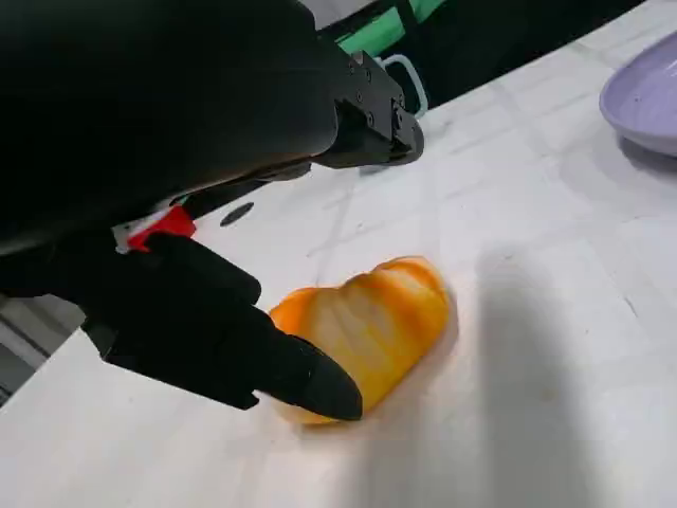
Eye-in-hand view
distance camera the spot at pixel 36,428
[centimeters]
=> 36.5 cm
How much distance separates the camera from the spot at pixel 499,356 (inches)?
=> 7.1 in
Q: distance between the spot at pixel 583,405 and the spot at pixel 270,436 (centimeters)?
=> 14.4 cm
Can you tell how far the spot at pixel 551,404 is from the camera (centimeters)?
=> 15.1 cm
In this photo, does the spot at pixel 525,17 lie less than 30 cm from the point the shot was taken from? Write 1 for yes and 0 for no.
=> 0
